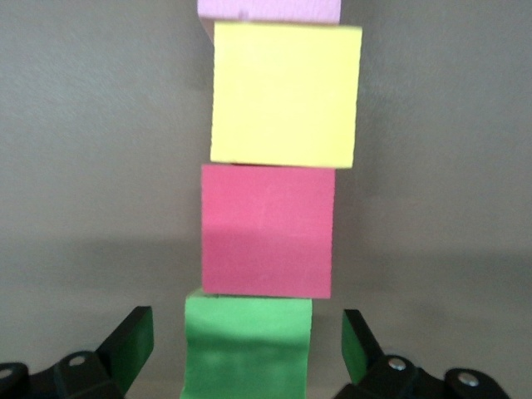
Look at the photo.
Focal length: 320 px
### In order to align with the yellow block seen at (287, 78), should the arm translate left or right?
right

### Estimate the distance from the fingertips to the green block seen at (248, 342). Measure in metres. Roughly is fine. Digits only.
0.02

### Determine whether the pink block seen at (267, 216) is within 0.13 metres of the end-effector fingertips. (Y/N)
Y

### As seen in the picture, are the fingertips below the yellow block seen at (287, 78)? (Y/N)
Y

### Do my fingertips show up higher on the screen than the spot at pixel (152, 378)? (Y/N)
Y

